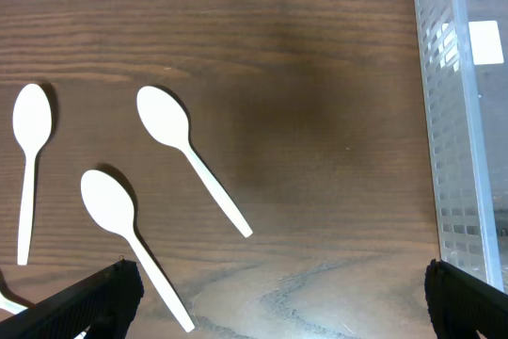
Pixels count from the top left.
Input: Is 10 centimeters of forward travel enough to carry the fingertips beyond the point where they line up with the white plastic utensil at 108,202?
Output: no
Input: On the screen, to get to the white plastic utensil at 108,202, which vertical direction does the white spoon at 165,119 need to take?
Output: down
Input: vertically in the picture, does the translucent perforated plastic basket at 500,102 go down or up to reach the white plastic utensil at 108,202?
Output: down
Input: Which direction, right or left, gets the white plastic utensil at 108,202 over to the translucent perforated plastic basket at 500,102?
Output: right
